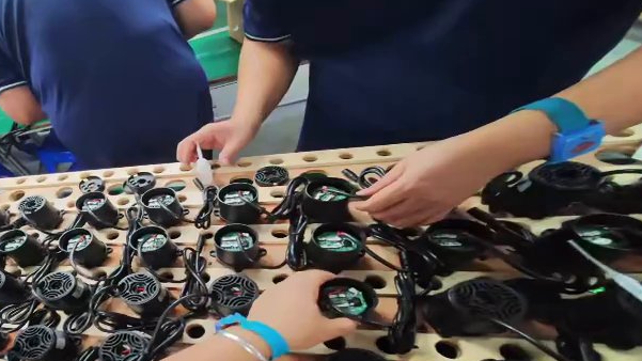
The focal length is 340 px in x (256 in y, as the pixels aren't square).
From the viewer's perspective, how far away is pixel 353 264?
18.85 inches

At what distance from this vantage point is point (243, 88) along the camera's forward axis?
2.211 ft

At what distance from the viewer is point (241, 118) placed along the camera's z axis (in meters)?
0.626

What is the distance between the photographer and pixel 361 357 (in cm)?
33.5

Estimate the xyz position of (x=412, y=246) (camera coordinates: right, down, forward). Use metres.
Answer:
(0.103, 0.105, 0.483)

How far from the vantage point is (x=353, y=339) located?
40.1cm

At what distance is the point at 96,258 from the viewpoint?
0.426 meters

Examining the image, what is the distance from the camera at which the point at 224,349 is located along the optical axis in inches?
9.69

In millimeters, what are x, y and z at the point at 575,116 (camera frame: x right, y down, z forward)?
(188, -57, 446)

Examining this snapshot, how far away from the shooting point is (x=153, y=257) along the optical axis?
1.450 ft

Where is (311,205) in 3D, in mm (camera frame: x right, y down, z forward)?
(-9, 46, 550)

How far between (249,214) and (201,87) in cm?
42.6

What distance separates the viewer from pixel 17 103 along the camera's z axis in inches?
25.97
